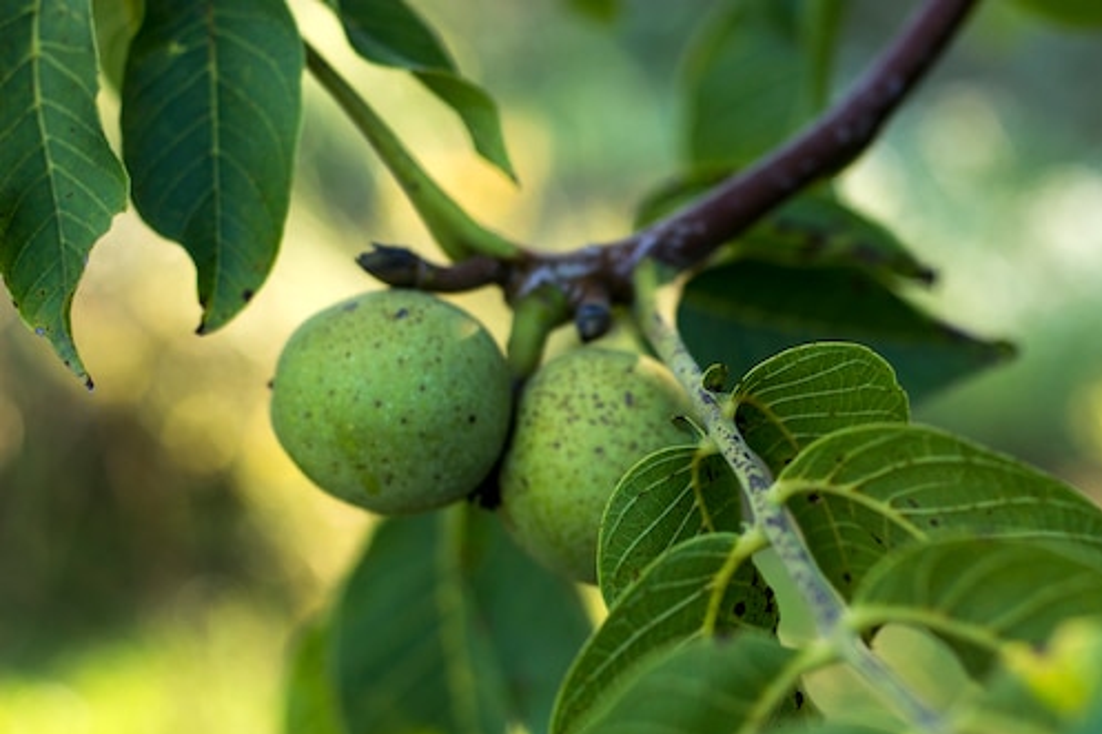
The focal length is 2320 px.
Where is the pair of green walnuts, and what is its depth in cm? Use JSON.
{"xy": [457, 420], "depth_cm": 43.4}
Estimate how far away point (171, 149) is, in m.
0.431
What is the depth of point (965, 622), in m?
0.339
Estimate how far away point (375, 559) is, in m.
0.556
